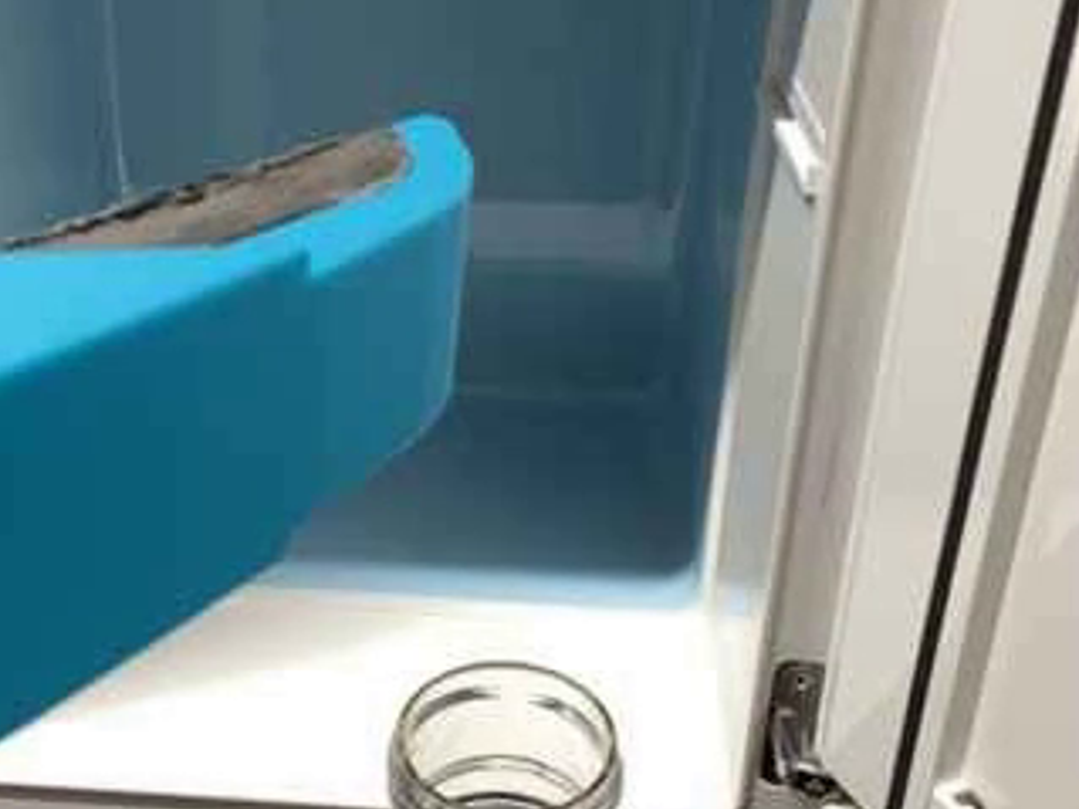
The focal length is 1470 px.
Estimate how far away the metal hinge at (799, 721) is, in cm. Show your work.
Actual size ≈ 2.9 cm
Endpoints: (799, 661), (799, 793)
Size in the image = 793 - 661 = 132 px
Depth = focal length · actual size / size in the image = 1470 · 2.9 / 132 = 32.3 cm
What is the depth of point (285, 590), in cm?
44.4
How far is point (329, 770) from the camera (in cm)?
37.8
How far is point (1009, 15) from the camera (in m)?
0.25
